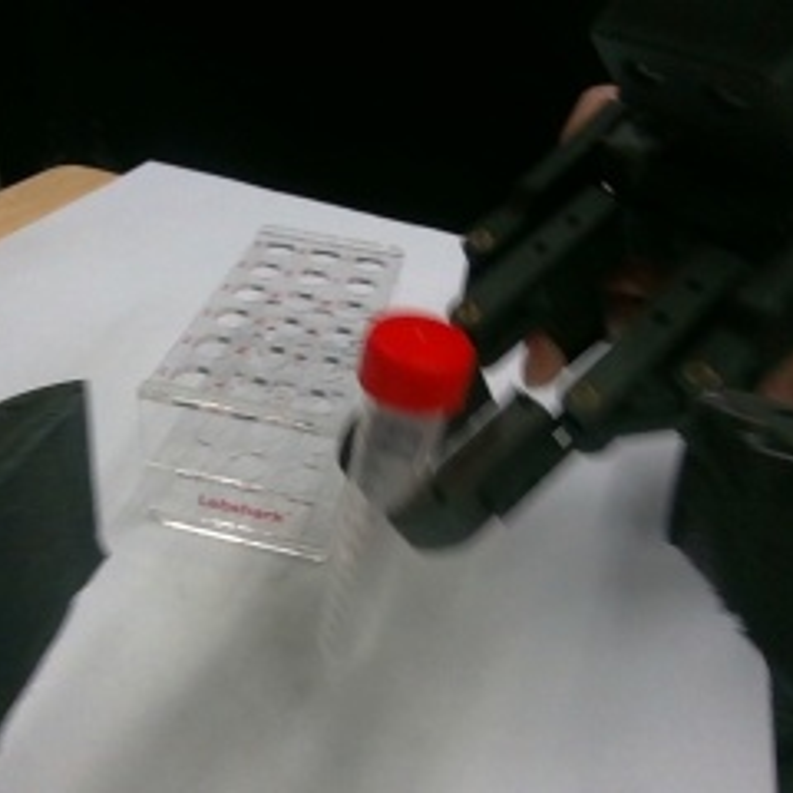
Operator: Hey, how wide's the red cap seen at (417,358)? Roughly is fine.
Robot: 2 centimeters
